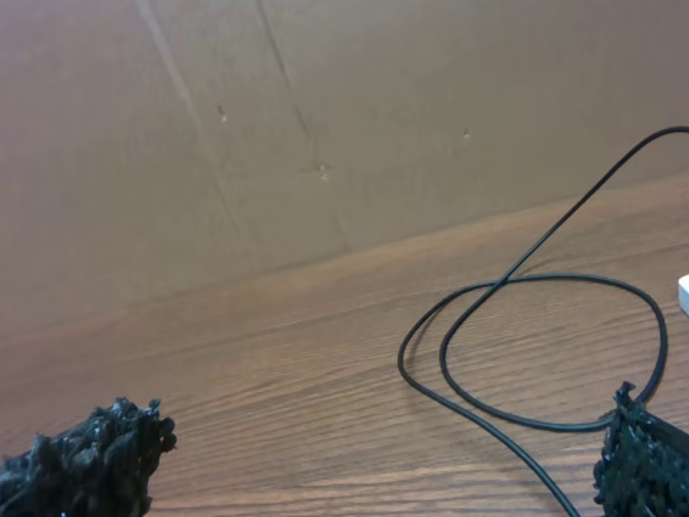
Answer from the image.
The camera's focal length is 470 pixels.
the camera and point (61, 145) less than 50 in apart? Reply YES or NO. YES.
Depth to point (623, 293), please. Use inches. 14.8
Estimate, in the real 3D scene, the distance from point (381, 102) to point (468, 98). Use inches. 4.2
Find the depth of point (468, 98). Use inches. 21.6
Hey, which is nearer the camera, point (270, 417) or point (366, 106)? point (270, 417)
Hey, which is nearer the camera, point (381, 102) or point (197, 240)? point (381, 102)
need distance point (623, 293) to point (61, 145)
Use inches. 28.5
